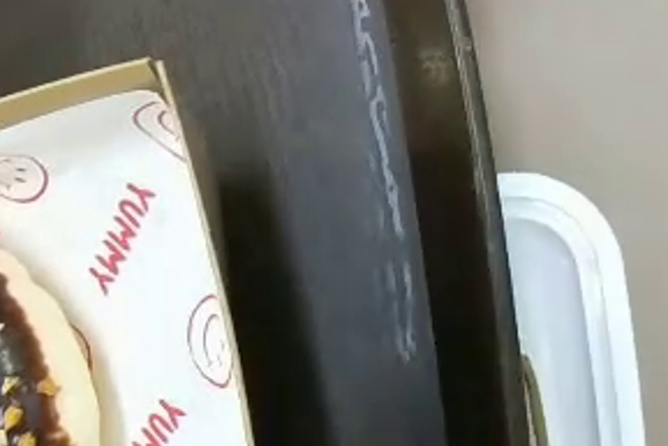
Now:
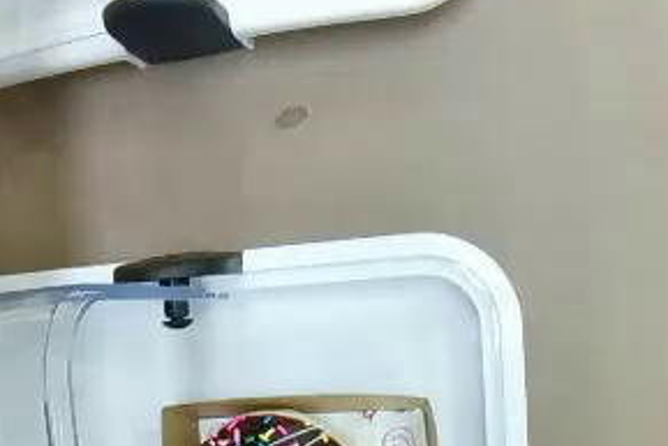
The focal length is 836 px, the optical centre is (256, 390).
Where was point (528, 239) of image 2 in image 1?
[619, 174]
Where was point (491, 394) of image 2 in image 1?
[596, 346]
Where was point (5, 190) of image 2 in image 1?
hidden
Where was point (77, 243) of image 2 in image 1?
hidden
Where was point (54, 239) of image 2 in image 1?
hidden
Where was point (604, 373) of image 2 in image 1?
out of view
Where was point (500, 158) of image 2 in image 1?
[579, 88]
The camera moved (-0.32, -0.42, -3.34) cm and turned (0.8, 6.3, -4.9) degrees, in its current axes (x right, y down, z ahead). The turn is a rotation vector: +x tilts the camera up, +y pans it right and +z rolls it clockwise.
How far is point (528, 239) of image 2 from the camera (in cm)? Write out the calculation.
Match in image 1: (619, 174)
Lens distortion: too large to triangulate
Depth by eye ~ 37.9 cm
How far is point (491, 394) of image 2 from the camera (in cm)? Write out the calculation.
Match in image 1: (596, 346)
Lens distortion: too large to triangulate
Depth by eye ~ 36.9 cm
